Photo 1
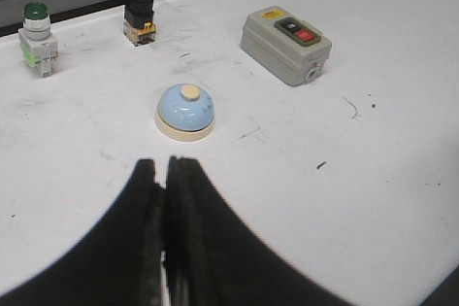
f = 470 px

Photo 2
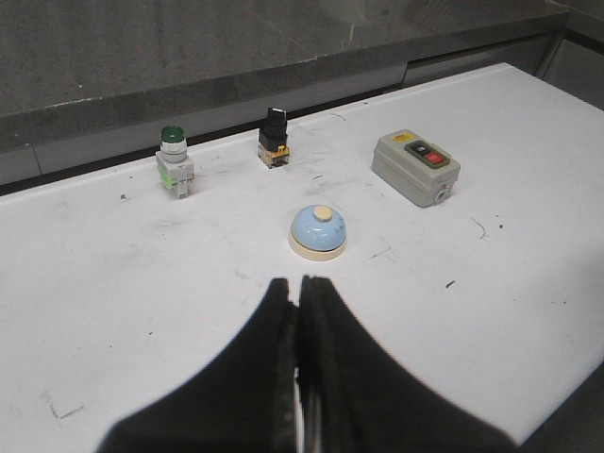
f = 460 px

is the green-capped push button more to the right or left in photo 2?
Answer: left
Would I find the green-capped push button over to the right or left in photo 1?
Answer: left
